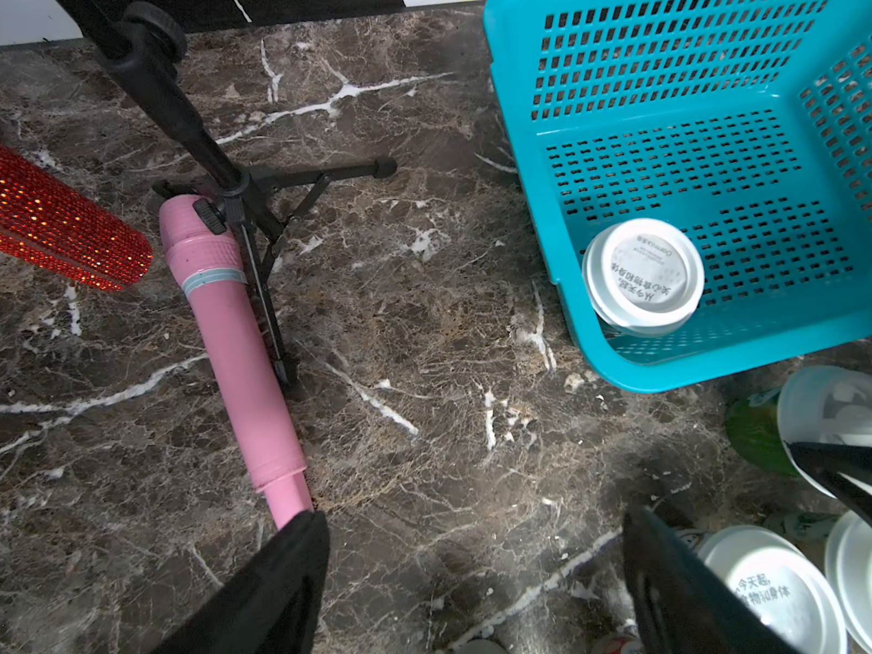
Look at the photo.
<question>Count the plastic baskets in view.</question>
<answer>There is one plastic basket.</answer>
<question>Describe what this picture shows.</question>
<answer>A dark marbled surface holds a long pink object beside a black stand, a sparkly red object at the left, a teal plastic basket with a white-lidded container in it, and more containers at the lower right, with two dark gripper fingers at the bottom edge.</answer>
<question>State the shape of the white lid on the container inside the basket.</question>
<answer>The white lid is round.</answer>
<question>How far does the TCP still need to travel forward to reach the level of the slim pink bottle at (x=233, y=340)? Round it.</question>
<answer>0.15 m</answer>
